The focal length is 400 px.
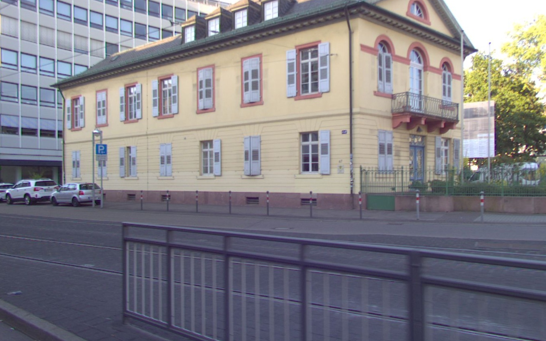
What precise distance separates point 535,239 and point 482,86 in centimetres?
4565

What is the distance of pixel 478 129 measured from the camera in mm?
43533

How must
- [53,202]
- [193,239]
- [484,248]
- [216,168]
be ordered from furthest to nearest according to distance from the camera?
[53,202]
[216,168]
[193,239]
[484,248]

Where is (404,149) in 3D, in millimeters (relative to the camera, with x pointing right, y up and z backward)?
(6590, 1027, -19955)

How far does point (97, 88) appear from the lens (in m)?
30.1

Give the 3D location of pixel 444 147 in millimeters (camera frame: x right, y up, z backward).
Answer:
(9705, 1251, -22505)

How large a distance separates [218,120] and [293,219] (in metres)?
9.51

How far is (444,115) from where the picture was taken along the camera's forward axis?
20537mm

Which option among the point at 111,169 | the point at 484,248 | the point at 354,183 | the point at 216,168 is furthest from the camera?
the point at 111,169

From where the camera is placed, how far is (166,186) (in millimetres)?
25559

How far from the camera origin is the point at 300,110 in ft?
64.9

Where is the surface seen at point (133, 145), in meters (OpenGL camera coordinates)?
(-9.41, 1.63, -27.59)

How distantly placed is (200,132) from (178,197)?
13.7 ft

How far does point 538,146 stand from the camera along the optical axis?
48.7 m

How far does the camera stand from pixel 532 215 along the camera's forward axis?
14453mm

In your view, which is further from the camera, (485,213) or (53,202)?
(53,202)

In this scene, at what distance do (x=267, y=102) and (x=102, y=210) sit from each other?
10851mm

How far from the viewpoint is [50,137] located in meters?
45.1

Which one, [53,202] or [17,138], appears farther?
[17,138]

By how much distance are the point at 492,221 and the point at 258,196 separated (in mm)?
11495

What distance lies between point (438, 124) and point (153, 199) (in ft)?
58.1

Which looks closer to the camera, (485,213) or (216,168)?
(485,213)

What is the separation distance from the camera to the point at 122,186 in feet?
92.6
